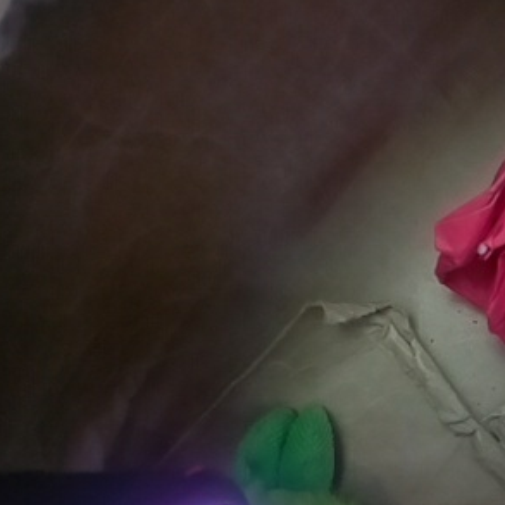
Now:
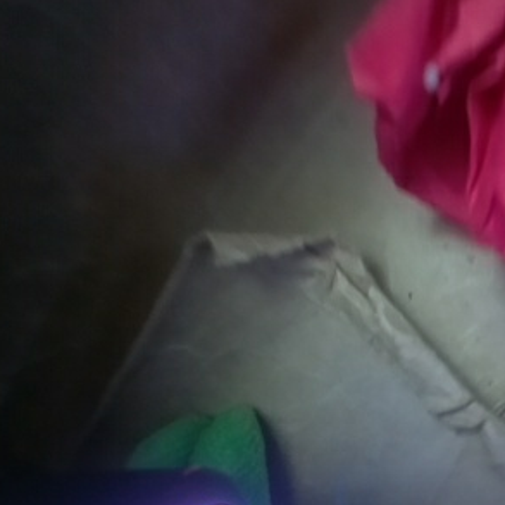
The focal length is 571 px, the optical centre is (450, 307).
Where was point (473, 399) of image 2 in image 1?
[470, 416]
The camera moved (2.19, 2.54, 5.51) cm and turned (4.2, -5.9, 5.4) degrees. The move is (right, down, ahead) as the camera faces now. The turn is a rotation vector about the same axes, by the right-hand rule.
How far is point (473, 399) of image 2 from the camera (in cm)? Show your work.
In image 1: (470, 416)
Lens distortion: small
Corrected for the turn = (470, 416) rotated by (-4.2, 5.9, -5.4) degrees = (543, 456)
Disparity in x = 543 − 473 = 70 px
Pixels from centre = 543 − 450 = 93 px
Depth = (focal length × move right − pixels from centre × move ahead) ÷ disparity = (571 × 2.19 − 93 × 5.51) ÷ 70 = (1250.49 − 512.43) ÷ 70 = 738.06 ÷ 70 = 10.5 cm
